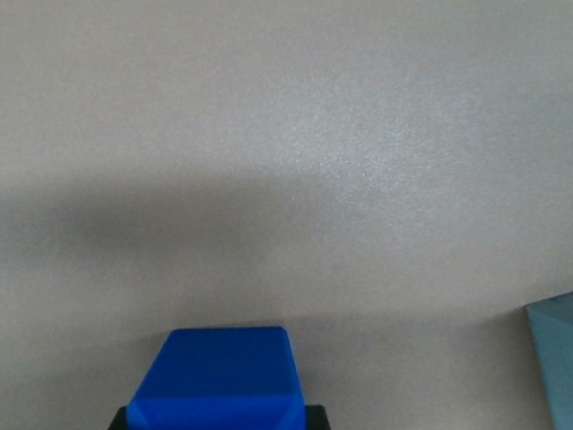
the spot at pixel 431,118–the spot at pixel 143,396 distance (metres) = 0.140
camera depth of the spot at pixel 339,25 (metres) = 0.195
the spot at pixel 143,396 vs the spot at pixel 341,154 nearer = spot at pixel 143,396
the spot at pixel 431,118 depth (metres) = 0.197
